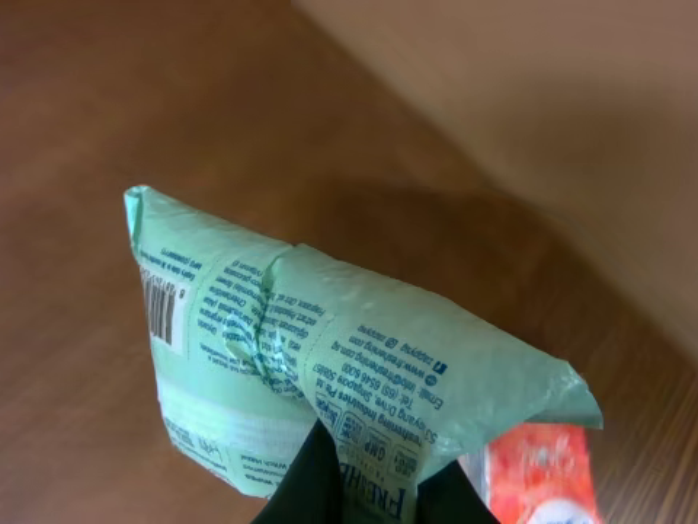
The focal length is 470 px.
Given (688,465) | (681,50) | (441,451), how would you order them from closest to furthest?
(441,451)
(681,50)
(688,465)

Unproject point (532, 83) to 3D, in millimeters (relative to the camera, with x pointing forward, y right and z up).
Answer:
(215, 87, 84)

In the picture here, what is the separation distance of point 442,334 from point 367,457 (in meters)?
0.021

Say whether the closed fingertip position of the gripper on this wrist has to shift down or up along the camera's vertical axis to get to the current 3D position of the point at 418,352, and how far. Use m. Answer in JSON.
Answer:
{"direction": "up", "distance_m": 0.021}

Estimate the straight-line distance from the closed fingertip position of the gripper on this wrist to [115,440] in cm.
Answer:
13.5

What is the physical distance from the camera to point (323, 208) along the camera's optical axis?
234 millimetres

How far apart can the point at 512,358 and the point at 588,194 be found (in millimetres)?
201

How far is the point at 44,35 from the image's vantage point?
0.767 feet

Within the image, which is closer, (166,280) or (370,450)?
(370,450)

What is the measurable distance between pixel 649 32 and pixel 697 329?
163 mm

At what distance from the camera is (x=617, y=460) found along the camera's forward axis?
0.728 ft

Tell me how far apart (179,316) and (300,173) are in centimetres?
15.8

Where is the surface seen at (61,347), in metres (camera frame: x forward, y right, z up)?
(0.192, -0.113, -0.033)

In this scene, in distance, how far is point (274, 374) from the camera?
0.267ft

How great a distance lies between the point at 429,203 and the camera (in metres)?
0.248

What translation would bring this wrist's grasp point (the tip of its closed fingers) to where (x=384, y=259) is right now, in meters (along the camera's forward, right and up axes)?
(0.137, 0.012, 0.036)

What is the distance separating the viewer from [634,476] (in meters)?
0.220

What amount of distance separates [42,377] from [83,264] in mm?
47

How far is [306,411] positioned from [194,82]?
21.0 centimetres

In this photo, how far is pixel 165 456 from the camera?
0.186 m

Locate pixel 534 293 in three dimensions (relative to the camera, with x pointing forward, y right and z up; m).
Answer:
(0.243, 0.098, -0.017)

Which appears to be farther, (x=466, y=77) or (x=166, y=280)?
(x=466, y=77)

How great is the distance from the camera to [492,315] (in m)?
0.234

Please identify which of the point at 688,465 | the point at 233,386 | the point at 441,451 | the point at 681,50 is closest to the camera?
the point at 441,451

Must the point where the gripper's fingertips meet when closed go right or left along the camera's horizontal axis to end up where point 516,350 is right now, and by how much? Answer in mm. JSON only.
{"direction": "right", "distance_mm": 20}

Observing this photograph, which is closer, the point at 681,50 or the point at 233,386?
the point at 233,386

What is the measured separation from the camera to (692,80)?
170 millimetres
